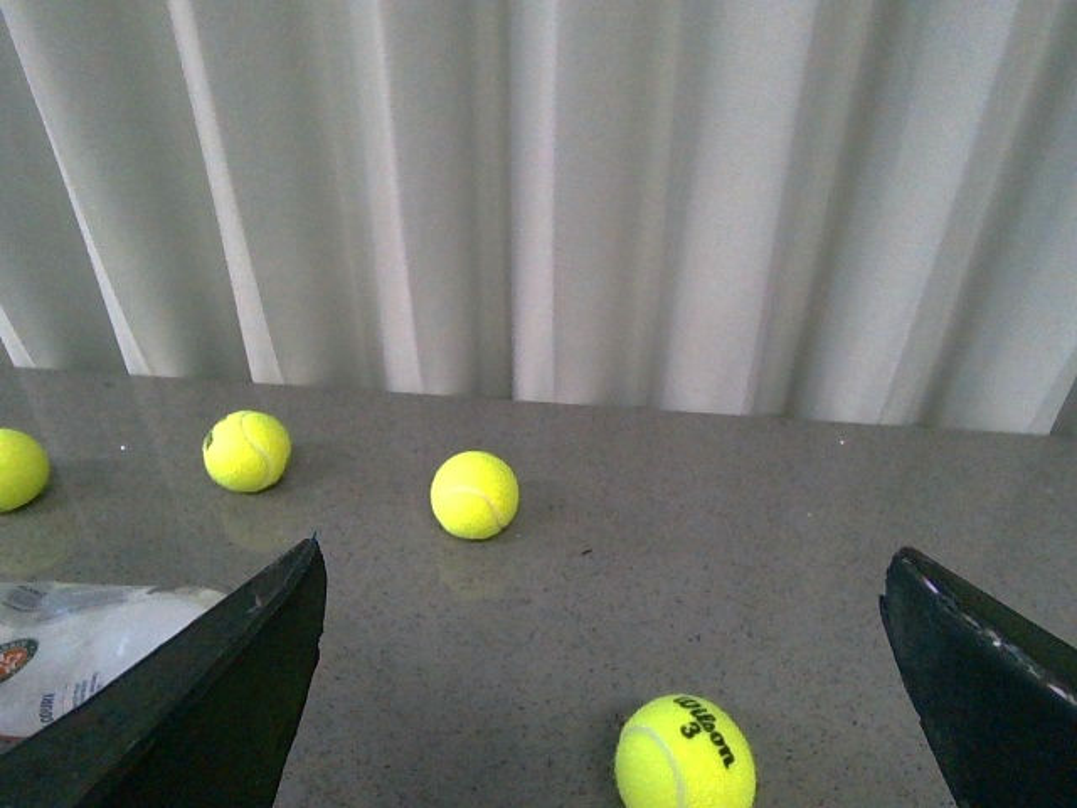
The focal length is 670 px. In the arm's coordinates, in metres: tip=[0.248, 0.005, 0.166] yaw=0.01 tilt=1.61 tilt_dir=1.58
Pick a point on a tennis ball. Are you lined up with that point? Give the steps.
Tennis ball: at (682, 749)
Going straight down, the gripper lands: below the picture
Gap right in the picture ≈ 0.055 m
Gap up in the picture ≈ 0.125 m
Picture right, in the arm's axes = (cos(yaw), sin(yaw)) = (cos(0.01), sin(0.01)) = (1.000, 0.010)
Picture up, in the arm's axes = (-sin(yaw), cos(yaw)) = (-0.010, 1.000)
Move = gap right × picture right + gap up × picture up = 0.055 × (1.000, 0.010) + 0.125 × (-0.010, 1.000) = (0.054, 0.126) m
New position = tip + move = (0.248, 0.005) + (0.054, 0.126) = (0.302, 0.131) m
Distance to move = √(0.054² + 0.126²) = 0.137 m
Lined up (within 0.02 m)? 0.137 ≥ 0.02, so no
